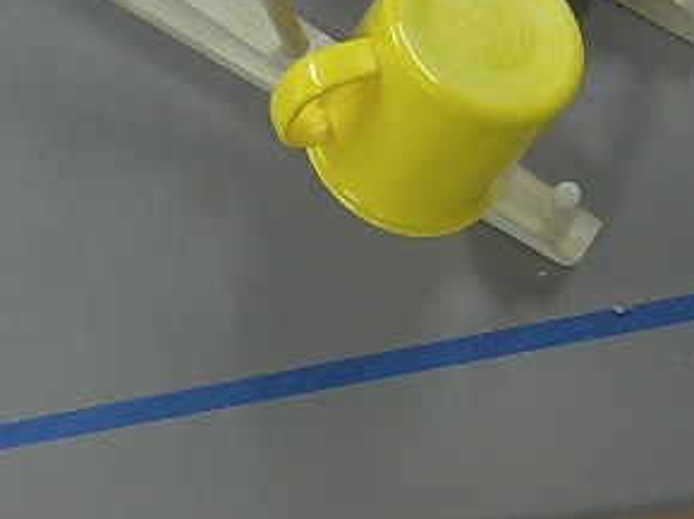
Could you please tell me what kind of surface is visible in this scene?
It is a plain, flat grey surface.
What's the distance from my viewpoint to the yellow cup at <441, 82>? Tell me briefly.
Looks like 32.3 cm.
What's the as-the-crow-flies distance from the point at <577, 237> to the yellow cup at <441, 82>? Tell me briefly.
Somewhere around 11.3 cm.
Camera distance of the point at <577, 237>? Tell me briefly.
About 41.0 cm.
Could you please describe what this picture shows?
A shiny yellow mug is upside down by a light wooden rack with pegs, with a strip of blue tape running across the grey surface below.
